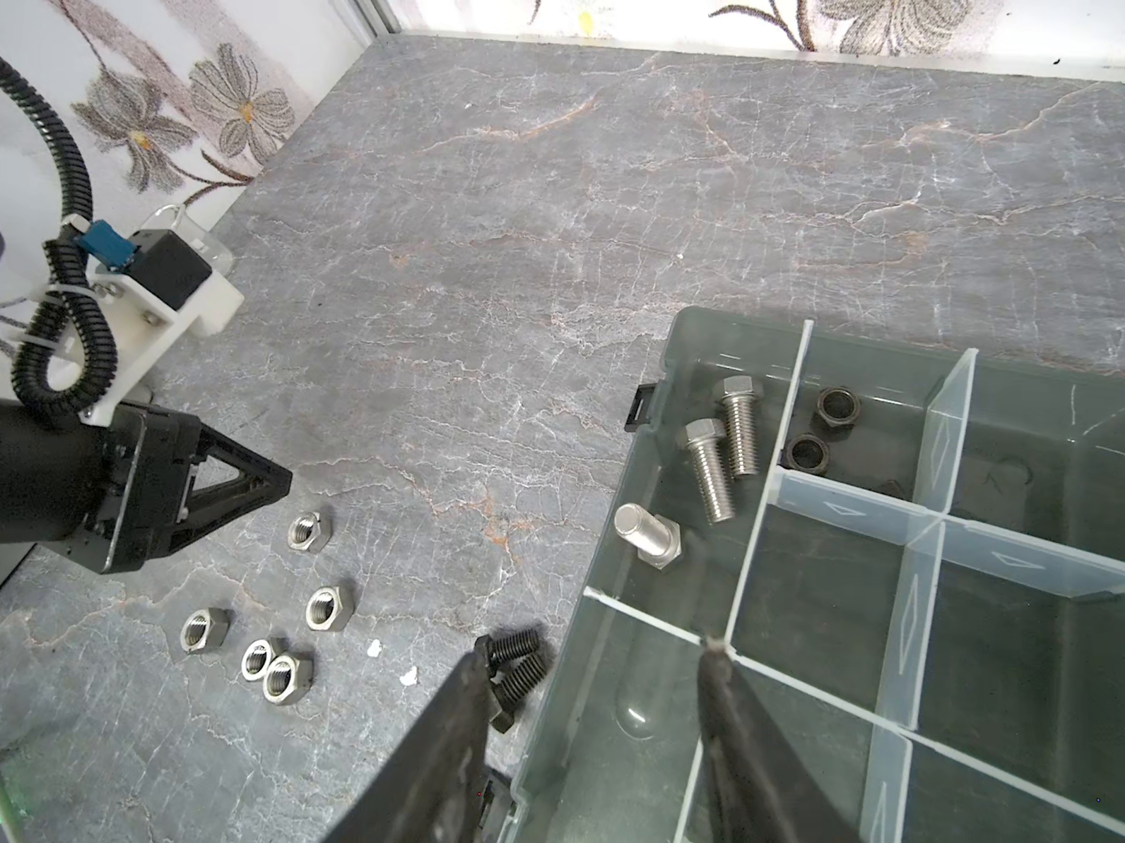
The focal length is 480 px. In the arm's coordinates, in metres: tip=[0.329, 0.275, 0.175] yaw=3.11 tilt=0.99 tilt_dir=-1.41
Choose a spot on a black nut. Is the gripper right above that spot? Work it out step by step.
Black nut: at (805, 454)
Where the gripper would land: (680, 687)
Gap right in the picture ≈ 0.076 m
Gap up in the picture ≈ 0.101 m
Picture right, in the arm's axes = (cos(yaw), sin(yaw)) = (cos(3.11), sin(3.11)) = (-1.000, 0.032)
Picture up, in the arm's axes = (-sin(yaw), cos(yaw)) = (-0.032, -1.000)
Move = gap right × picture right + gap up × picture up = 0.076 × (-1.000, 0.032) + 0.101 × (-0.032, -1.000) = (-0.079, -0.099) m
Target = tip + move = (0.329, 0.275) + (-0.079, -0.099) = (0.250, 0.176) m
Length of the move = √((-0.079)² + (-0.099)²) = 0.127 m
Lined up (within 0.02 m)? 0.127 ≥ 0.02, so no
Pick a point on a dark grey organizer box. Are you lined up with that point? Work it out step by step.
Dark grey organizer box: at (961, 645)
Where the gripper would land: (680, 687)
Gap right in the picture ≈ 0.123 m
Gap up in the picture ≈ 0.016 m
Picture right, in the arm's axes = (cos(yaw), sin(yaw)) = (cos(3.11), sin(3.11)) = (-1.000, 0.032)
Picture up, in the arm's axes = (-sin(yaw), cos(yaw)) = (-0.032, -1.000)
Move = gap right × picture right + gap up × picture up = 0.123 × (-1.000, 0.032) + 0.016 × (-0.032, -1.000) = (-0.124, -0.012) m
Target = tip + move = (0.329, 0.275) + (-0.124, -0.012) = (0.205, 0.263) m
Length of the move = √((-0.124)² + (-0.012)²) = 0.125 m
Lined up (within 0.02 m)? 0.125 ≥ 0.02, so no
